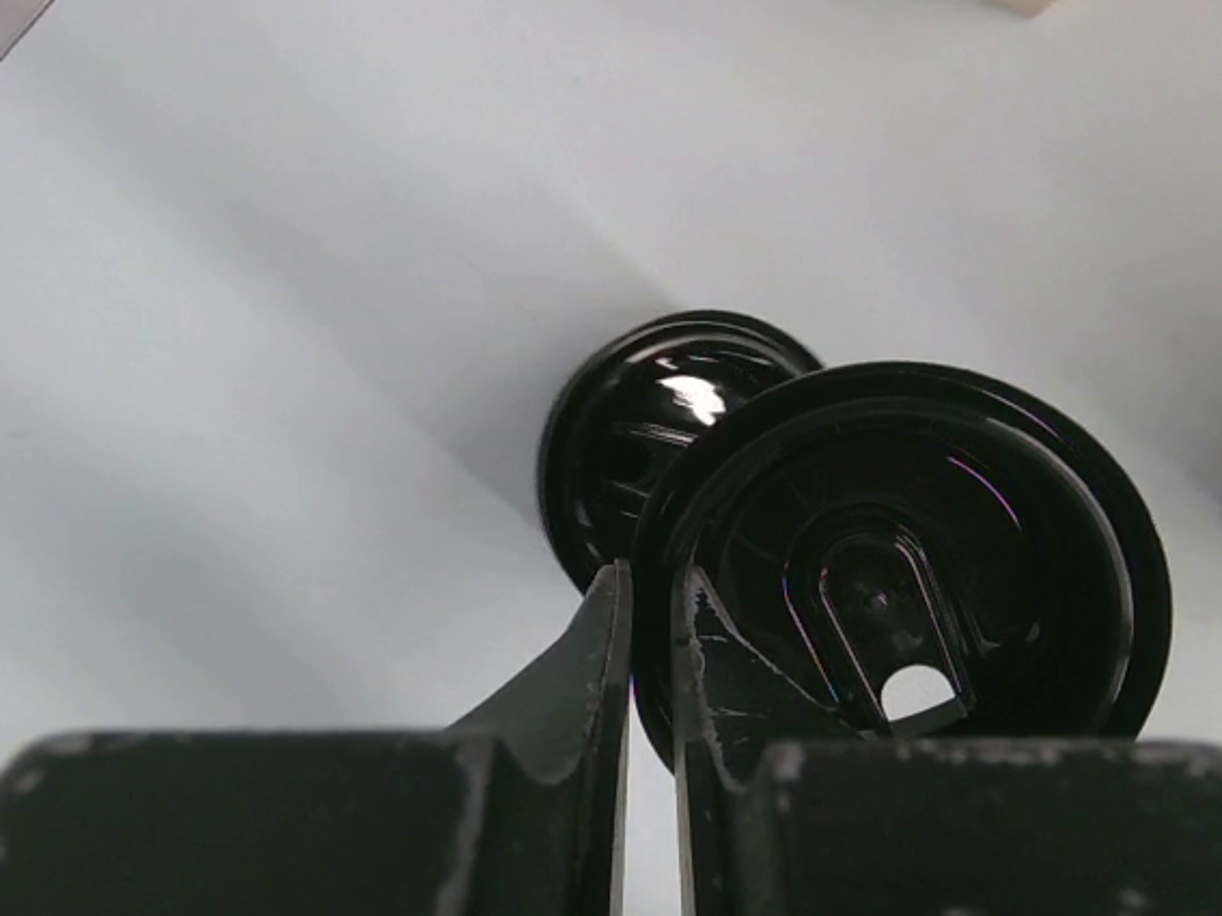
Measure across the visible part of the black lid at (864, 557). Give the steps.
Actual size ~ 8.6 cm
Edge pixels: (635, 570), (1158, 541)
Size in pixels = sqrt((1158 - 635)**2 + (570 - 541)**2) = 524 px
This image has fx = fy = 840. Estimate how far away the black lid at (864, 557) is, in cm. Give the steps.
Distance from the camera = focal length * actual size / size in pixels = 840 * 8.6 / 524 = 13.8 cm
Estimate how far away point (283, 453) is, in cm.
28.9
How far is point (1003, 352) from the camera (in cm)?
30.9
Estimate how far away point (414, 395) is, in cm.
29.1
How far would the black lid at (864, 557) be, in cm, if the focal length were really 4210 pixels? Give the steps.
Distance from the camera = focal length * actual size / size in pixels = 4210 * 8.6 / 524 = 69.1 cm
